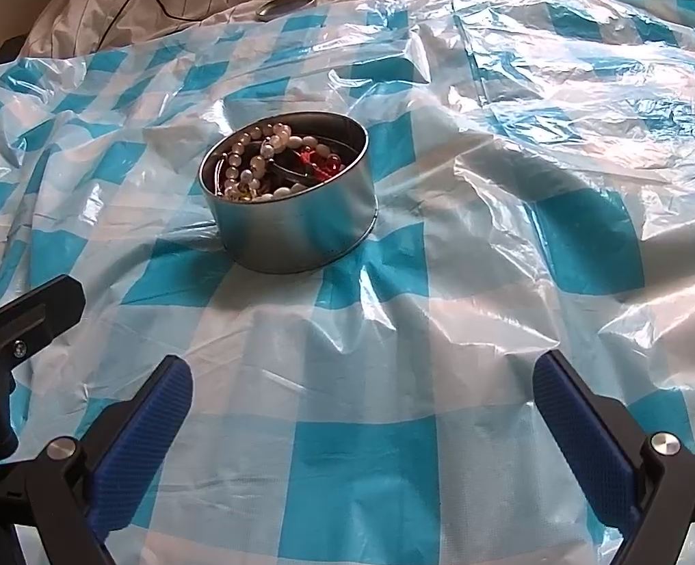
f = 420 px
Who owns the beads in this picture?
I can't tell from the photo who they belong to.
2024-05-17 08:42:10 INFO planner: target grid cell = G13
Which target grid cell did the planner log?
Grid cell G13
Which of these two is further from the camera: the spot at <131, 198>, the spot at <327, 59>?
The spot at <327, 59> sits farther back.
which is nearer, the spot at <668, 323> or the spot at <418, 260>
The spot at <668, 323> is the nearer one.
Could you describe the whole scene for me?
A round silver tin containing pale beads and something red sits on a shiny, wrinkled plastic sheet with a blue and white checked pattern. The open jaws of a gripper, black with blue pads, reach in from the lower left and right. At the top left, some striped fabric and a dark cord are visible beyond the sheet.
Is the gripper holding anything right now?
No, its two jaws are open with nothing held between them.
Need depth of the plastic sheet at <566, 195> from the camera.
Approximately 0.190 m.
